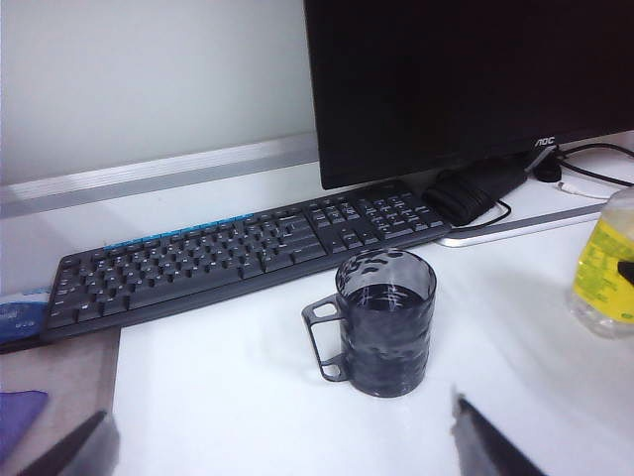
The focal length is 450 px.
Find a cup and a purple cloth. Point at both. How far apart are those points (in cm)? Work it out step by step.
Cup: at (381, 301), depth ≈ 39.6 cm
Purple cloth: at (21, 407), depth ≈ 43.3 cm
Offset across the image ≈ 35.9 cm
Depth offset = 43.3 - 39.6 = 3.7 cm
Distance = √(offset across the image² + depth offset²) = √(35.9² + 3.7²) = 36.1 cm
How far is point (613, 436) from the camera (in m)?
0.329
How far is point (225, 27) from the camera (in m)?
0.484
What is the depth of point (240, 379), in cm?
39.5
